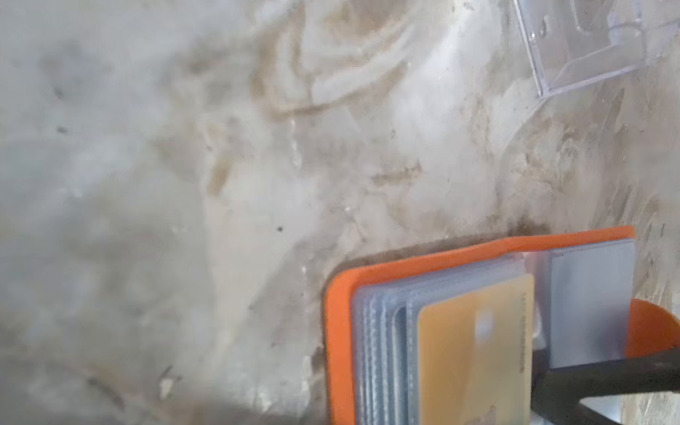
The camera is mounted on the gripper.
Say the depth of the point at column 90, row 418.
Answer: I'd estimate 6.1 cm.
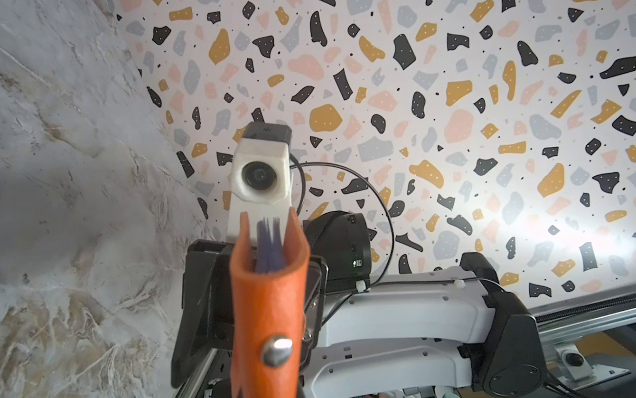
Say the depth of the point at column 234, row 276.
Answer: I'd estimate 6.1 cm.
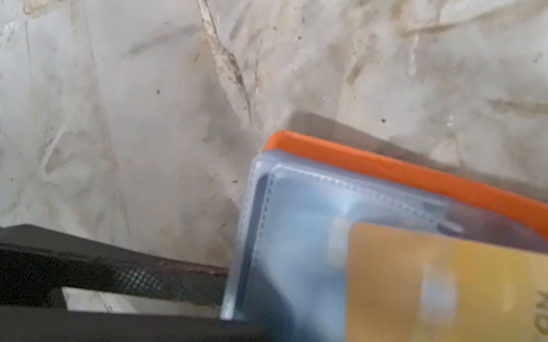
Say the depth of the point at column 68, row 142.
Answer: I'd estimate 25.7 cm.
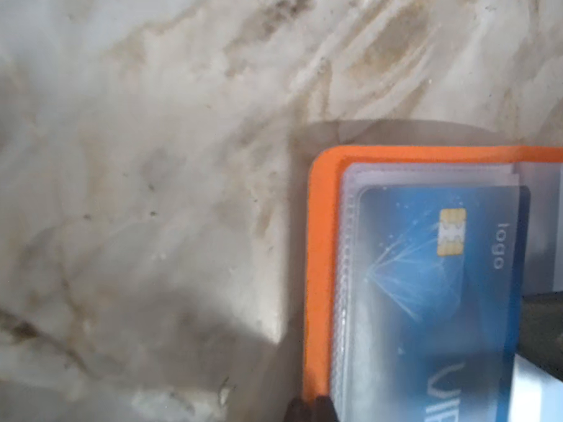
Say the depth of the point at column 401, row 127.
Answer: I'd estimate 10.7 cm.
